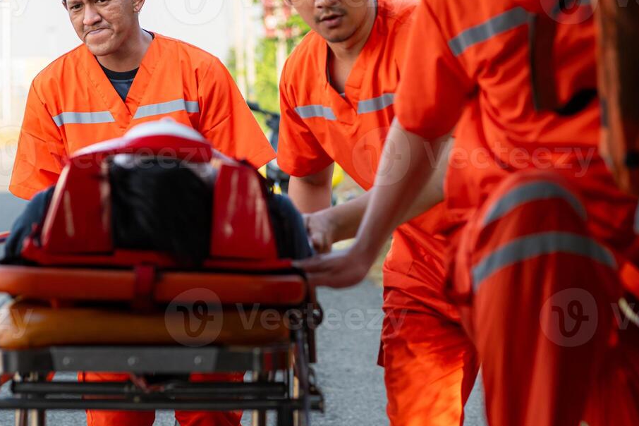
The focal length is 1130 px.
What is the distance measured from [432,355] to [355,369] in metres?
3.20

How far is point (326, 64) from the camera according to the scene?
138 inches

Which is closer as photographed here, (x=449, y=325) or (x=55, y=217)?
(x=55, y=217)

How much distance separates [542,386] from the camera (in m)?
1.79

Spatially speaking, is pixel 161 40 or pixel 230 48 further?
pixel 230 48

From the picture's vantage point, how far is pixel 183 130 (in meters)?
2.31

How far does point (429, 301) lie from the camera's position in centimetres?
315

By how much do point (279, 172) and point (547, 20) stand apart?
15.9ft

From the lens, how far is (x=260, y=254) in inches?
84.4

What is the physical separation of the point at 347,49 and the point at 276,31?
14.1 meters

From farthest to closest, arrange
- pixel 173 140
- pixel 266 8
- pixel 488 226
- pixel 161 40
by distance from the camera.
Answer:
pixel 266 8
pixel 161 40
pixel 173 140
pixel 488 226

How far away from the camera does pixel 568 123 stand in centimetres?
203

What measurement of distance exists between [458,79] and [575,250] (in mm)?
638

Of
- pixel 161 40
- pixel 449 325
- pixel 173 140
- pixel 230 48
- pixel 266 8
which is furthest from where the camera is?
pixel 230 48

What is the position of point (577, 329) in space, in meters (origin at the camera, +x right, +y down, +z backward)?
(0.40, 0.18, -1.81)

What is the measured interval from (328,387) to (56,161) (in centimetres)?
266

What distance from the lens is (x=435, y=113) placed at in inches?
93.0

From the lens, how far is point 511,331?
1812 mm

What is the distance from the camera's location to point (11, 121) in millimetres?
65474

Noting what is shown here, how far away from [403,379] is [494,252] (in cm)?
131

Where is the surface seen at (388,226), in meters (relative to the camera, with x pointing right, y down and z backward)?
(0.15, 0.03, -2.53)

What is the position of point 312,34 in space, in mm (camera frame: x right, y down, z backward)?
(-24, -577, -3639)

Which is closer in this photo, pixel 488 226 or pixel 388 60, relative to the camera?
pixel 488 226
